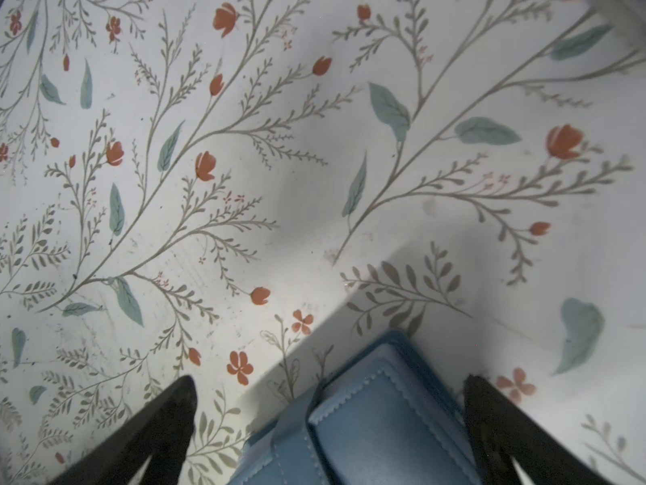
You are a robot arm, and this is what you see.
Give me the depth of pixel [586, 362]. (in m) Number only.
0.097
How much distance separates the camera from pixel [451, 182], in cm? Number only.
11.1
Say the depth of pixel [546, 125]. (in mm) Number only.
98
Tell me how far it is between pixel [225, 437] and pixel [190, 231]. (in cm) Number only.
11.1
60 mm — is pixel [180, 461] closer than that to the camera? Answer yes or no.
No.
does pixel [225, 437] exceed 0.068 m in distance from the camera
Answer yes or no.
Yes.
